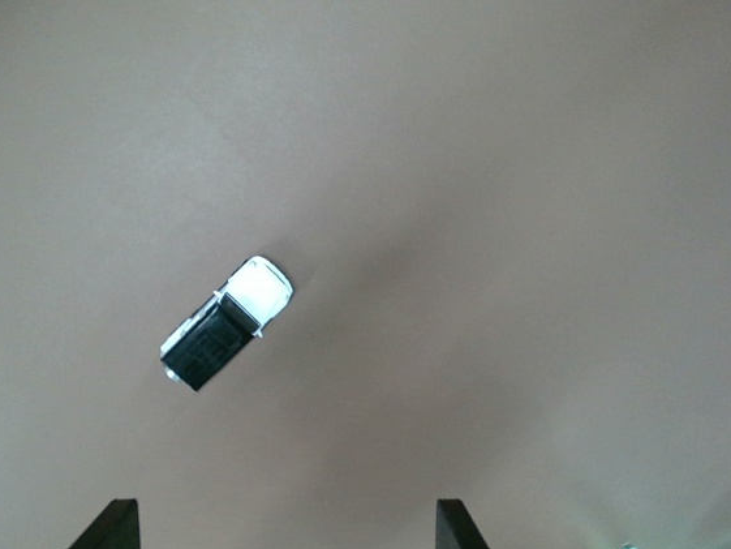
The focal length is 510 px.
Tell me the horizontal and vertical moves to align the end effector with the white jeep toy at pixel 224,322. 7.2 cm left, 3.5 cm up
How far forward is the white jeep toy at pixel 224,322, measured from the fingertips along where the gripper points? 26.9 cm
